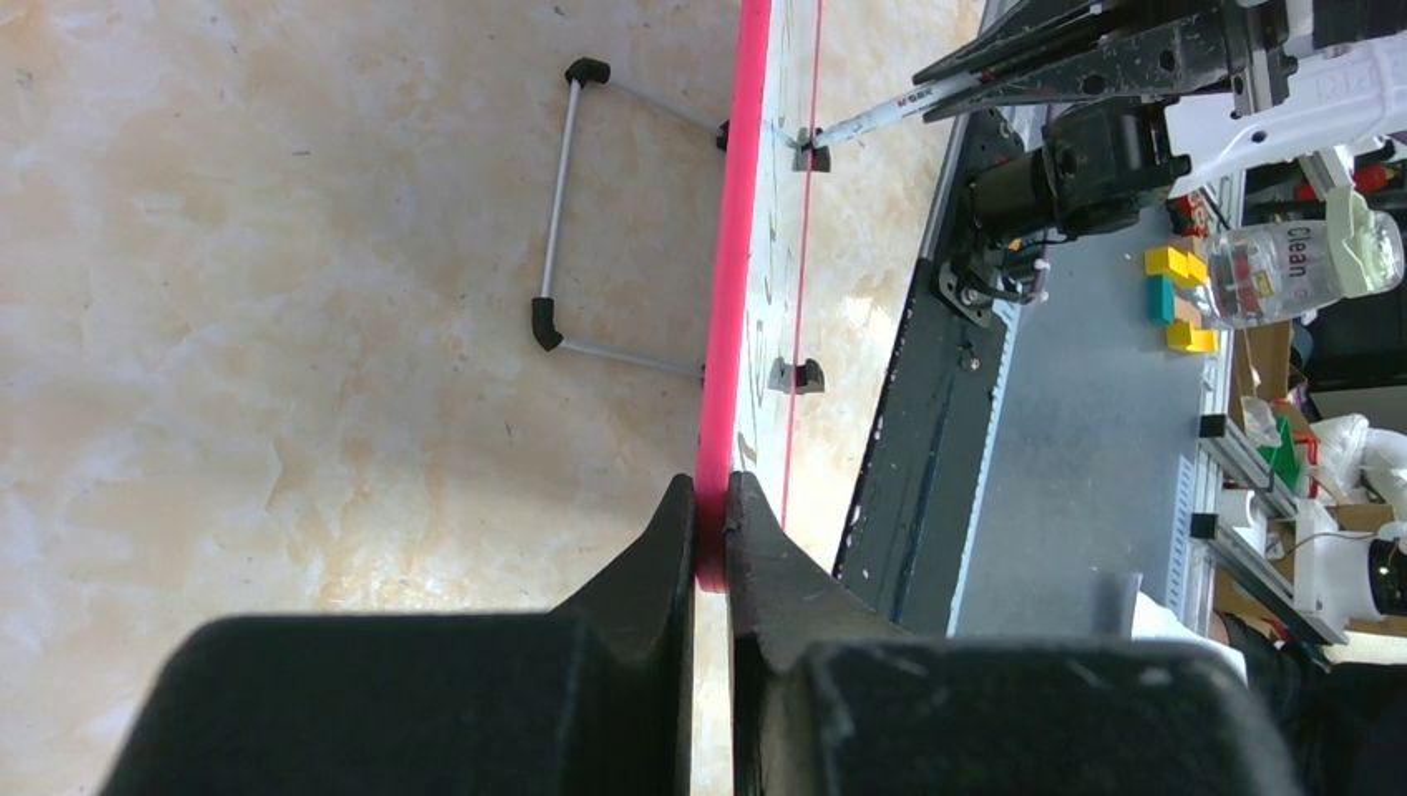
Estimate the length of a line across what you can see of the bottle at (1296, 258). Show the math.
Real size ≈ 10.2 cm
Endpoints: (1286, 222), (1311, 308)
Size in the image = √((1311 - 1286)² + (308 - 222)²) = 90 px
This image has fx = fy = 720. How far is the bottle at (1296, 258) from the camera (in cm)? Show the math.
Distance = focal length · real size / size in the image = 720 · 10.2 / 90 = 81.6 cm
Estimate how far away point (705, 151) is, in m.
0.427
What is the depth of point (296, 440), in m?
0.284
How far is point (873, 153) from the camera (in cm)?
52.6
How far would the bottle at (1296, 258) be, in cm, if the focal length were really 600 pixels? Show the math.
Distance = focal length · real size / size in the image = 600 · 10.2 / 90 = 68.0 cm
